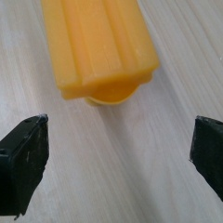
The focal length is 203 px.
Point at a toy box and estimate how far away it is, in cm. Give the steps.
Pixel: (100, 46)
Opposite edges: (49, 52), (156, 52)
Apparent size = 156 - 49 = 107 px
Actual size ~ 7.3 cm
Distance from the camera = focal length * actual size / apparent size = 203 * 7.3 / 107 = 13.8 cm
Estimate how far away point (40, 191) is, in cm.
19.3
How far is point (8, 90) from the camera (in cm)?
22.6
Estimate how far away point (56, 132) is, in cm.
21.0
